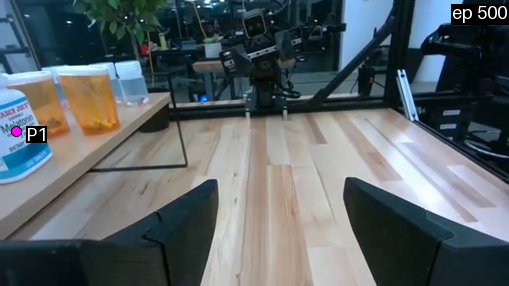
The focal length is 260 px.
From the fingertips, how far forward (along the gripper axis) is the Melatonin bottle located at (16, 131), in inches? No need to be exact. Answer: ~3 inches.
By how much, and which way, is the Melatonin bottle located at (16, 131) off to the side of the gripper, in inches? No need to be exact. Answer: 8 inches to the left.
